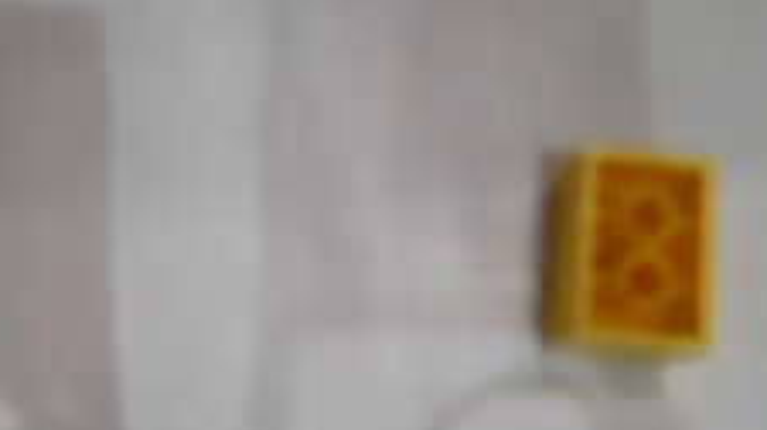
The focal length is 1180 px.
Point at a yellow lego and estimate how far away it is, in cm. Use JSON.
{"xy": [632, 209], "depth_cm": 16.1}
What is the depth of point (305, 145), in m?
0.17
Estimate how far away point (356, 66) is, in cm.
17.3
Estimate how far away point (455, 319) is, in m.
0.17
